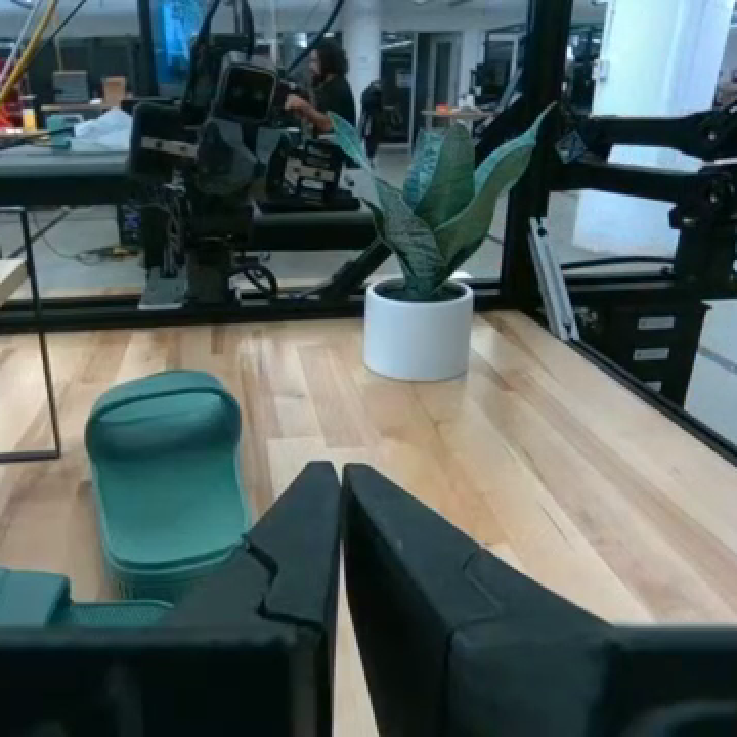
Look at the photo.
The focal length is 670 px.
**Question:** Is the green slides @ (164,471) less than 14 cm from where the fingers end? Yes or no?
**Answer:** No.

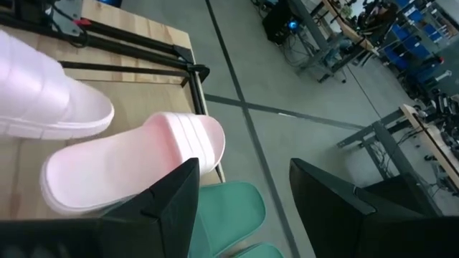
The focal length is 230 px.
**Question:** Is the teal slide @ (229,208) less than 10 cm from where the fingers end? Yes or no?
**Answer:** No.

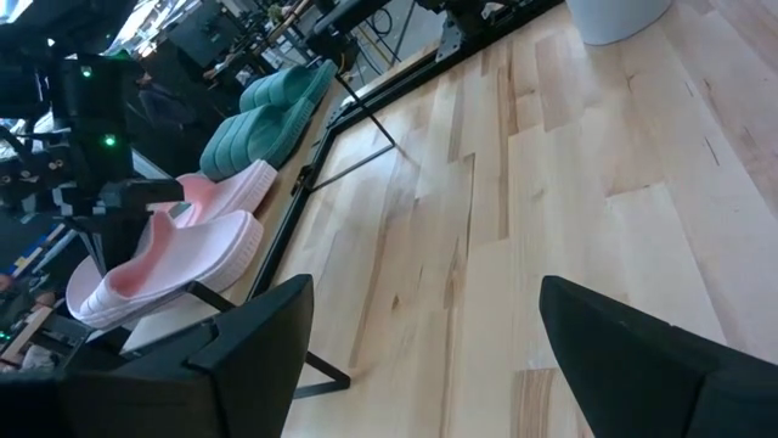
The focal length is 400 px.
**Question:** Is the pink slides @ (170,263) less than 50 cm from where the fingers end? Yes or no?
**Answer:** Yes.

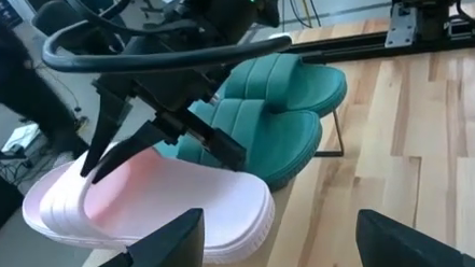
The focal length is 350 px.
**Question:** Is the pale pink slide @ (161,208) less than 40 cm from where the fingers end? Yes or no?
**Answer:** Yes.

